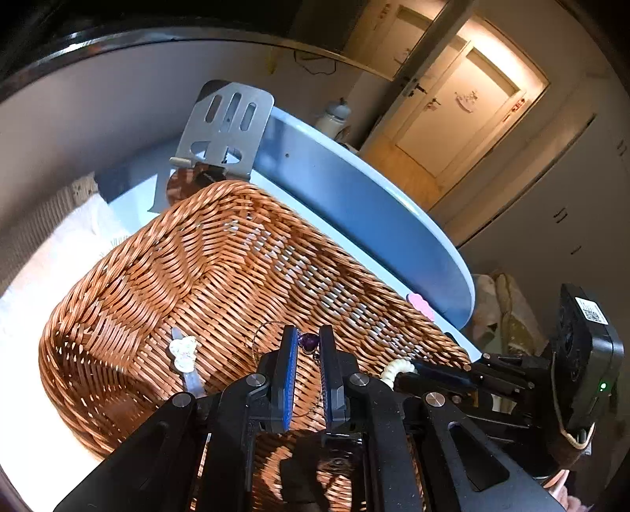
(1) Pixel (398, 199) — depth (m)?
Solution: 0.235 meters
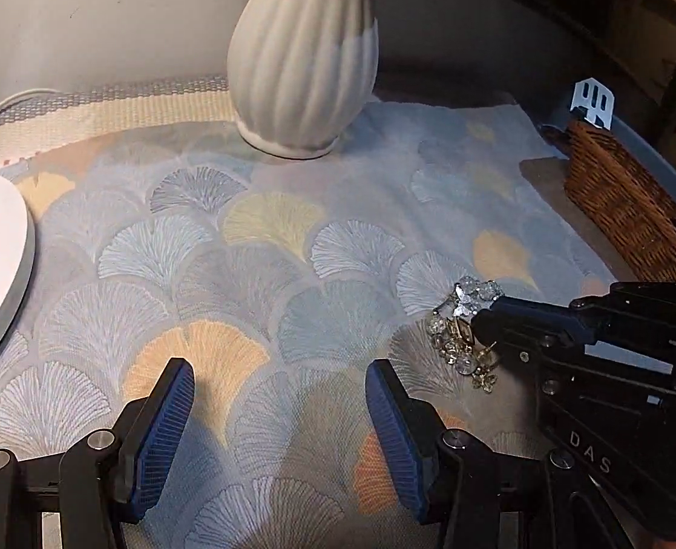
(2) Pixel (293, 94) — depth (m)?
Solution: 0.187 meters
